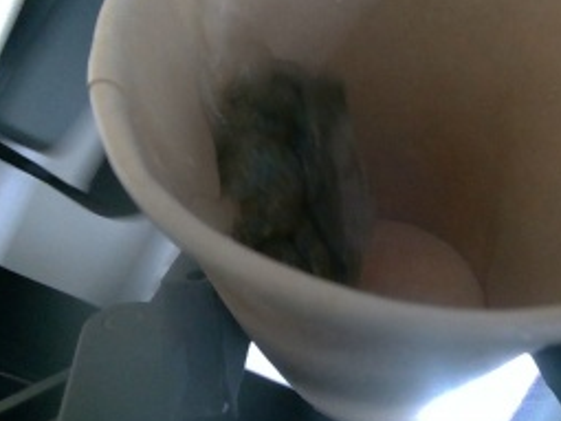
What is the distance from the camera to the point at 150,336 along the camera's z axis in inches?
2.64

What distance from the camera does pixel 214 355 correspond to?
0.254 ft

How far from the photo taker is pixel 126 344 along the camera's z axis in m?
0.066

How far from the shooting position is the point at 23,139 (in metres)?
0.967

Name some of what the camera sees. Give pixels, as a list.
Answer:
- dark wet tea bag [295,173]
- cup [555,159]
